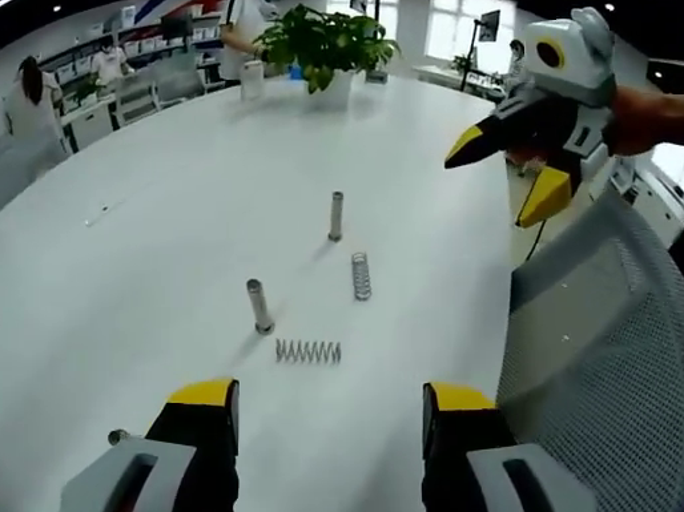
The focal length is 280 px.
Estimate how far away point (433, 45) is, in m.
3.798
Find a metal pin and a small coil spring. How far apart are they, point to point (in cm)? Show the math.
Metal pin: at (265, 323), depth ≈ 22.3 cm
Small coil spring: at (288, 350), depth ≈ 22.0 cm
Offset across the image ≈ 2.9 cm
Depth offset = 22.3 − 22.0 = 0.3 cm
Straight-line distance = √(offset across the image² + depth offset²) = √(2.9² + 0.3²) = 2.9 cm
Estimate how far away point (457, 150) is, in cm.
21.7
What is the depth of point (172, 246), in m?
0.299
